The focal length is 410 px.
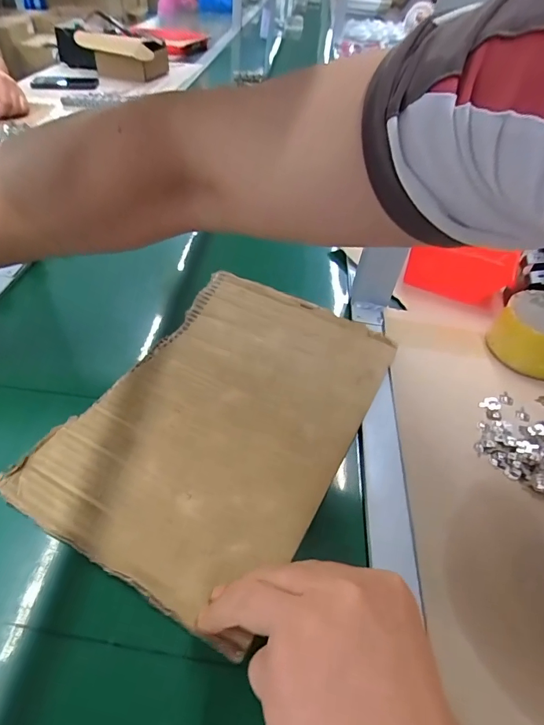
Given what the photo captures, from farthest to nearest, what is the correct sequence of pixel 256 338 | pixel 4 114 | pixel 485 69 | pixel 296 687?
pixel 4 114 → pixel 256 338 → pixel 485 69 → pixel 296 687

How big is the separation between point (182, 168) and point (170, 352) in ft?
0.598

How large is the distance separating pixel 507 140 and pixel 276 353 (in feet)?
0.859

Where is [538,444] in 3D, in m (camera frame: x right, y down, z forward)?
(0.224, 0.073, 0.363)

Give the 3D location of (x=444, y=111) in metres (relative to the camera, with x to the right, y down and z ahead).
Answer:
(0.068, -0.100, 0.182)

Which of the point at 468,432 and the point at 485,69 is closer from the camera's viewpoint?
the point at 485,69

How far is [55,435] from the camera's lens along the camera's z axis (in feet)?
1.048

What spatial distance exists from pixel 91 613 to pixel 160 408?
6.43 inches

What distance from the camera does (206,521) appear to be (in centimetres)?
28.1

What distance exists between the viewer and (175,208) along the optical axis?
0.282m

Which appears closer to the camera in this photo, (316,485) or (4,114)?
(316,485)

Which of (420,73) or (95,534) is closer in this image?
(420,73)

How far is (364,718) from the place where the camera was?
5.58 inches

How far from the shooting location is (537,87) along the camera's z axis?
161 mm

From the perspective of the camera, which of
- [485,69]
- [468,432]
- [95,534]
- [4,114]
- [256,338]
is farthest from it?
[4,114]

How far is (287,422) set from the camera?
35.0 centimetres

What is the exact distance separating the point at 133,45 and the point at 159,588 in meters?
1.437

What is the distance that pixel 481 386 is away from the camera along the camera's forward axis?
413 mm

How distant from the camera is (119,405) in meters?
0.342

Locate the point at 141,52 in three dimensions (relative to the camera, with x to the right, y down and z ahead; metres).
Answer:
(-0.374, -0.856, 1.195)

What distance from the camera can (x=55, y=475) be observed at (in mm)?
293

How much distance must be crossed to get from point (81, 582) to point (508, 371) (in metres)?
0.430

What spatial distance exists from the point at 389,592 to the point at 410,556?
0.109 m
